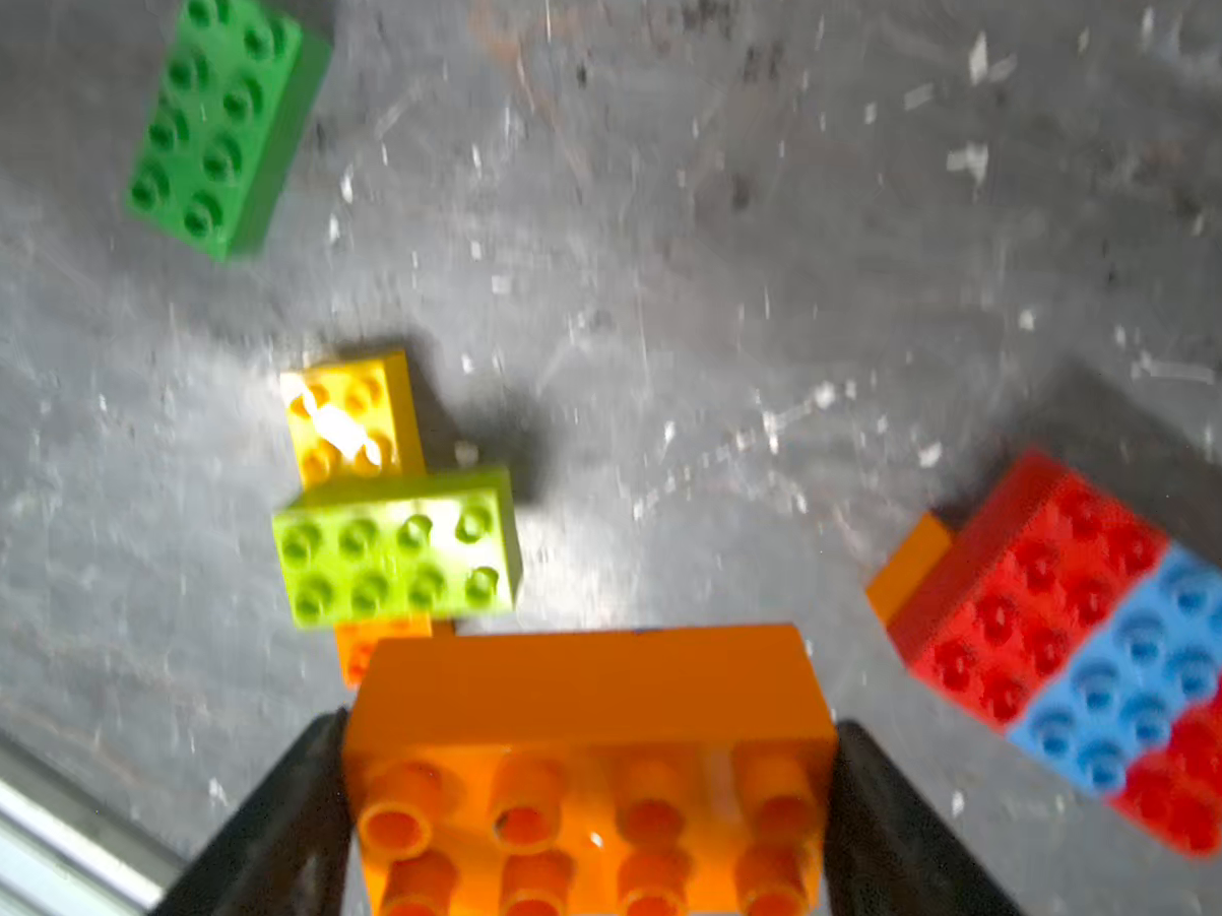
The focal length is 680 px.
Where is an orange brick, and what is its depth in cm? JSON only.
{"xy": [605, 772], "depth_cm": 8.5}
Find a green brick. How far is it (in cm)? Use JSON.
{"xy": [247, 61], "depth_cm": 18.0}
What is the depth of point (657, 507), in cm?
21.9
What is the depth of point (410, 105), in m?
0.198
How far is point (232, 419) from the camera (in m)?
0.223
